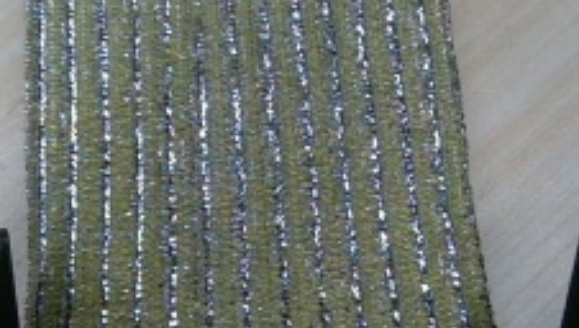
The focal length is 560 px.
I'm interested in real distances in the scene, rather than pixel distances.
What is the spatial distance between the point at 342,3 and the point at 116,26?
49 millimetres

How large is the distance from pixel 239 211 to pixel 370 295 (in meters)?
0.030

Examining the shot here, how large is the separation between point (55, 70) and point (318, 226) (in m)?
0.065

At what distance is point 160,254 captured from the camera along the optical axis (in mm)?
105

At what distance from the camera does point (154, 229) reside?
107 millimetres

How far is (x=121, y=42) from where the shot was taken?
120 millimetres

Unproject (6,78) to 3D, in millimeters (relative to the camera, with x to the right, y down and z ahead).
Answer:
(-64, -20, 123)

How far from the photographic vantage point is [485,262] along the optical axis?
119 millimetres

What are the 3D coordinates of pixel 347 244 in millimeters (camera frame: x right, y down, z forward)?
(11, 16, 108)

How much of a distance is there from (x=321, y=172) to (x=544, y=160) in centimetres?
5.1

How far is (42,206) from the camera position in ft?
0.356

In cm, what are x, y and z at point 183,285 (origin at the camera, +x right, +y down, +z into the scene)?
(-2.0, 2.3, 10.3)

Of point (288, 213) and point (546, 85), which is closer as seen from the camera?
point (288, 213)

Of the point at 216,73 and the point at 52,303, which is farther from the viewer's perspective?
the point at 216,73

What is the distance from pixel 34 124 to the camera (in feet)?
0.375

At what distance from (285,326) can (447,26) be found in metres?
0.073

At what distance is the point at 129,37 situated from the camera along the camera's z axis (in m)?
0.121

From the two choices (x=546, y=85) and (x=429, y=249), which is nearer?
(x=429, y=249)

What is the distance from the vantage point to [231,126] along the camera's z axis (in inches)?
4.52

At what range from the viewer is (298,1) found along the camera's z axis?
0.125m

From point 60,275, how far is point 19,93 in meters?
0.045
